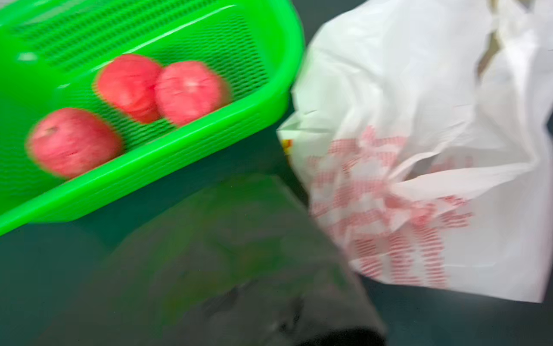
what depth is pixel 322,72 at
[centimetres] 28.1
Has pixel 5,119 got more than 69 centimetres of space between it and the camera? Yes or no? no
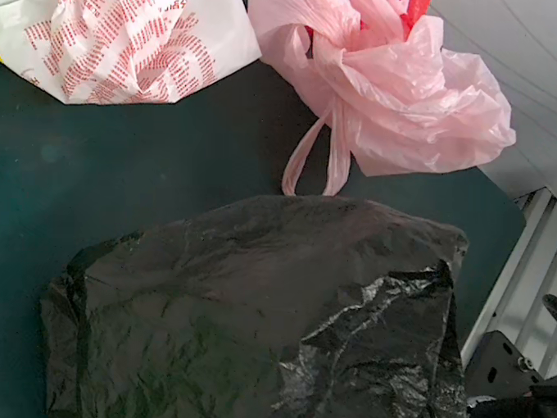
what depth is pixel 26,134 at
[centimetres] 37.4
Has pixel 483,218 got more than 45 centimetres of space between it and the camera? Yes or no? yes
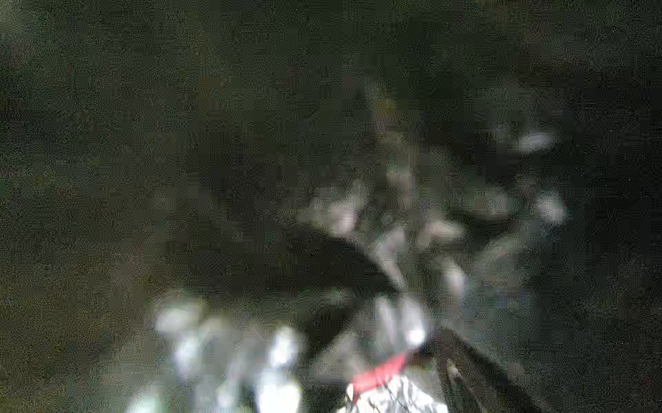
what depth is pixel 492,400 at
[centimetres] 6.2
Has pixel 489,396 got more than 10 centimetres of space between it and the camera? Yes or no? no
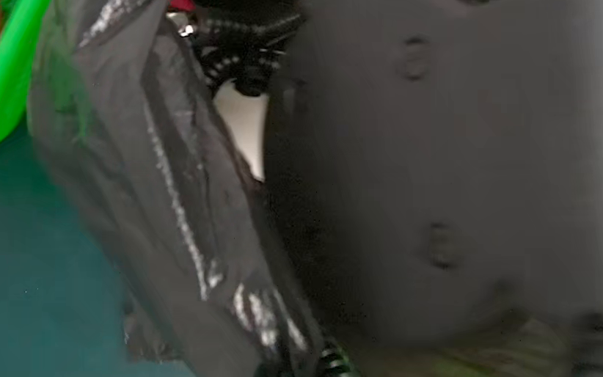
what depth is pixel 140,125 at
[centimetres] 9.4
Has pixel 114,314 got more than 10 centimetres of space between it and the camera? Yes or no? yes
